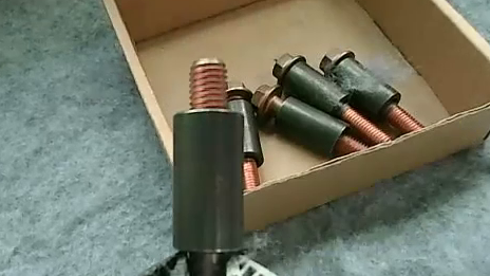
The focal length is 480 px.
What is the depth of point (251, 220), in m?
0.219
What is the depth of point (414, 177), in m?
0.235
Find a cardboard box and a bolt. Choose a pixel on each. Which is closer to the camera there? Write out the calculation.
Cardboard box: pixel (244, 5), depth ≈ 32.2 cm
Bolt: pixel (378, 99), depth ≈ 24.1 cm
Depths: 24.1 < 32.2
Answer: bolt
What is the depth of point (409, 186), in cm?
23.3
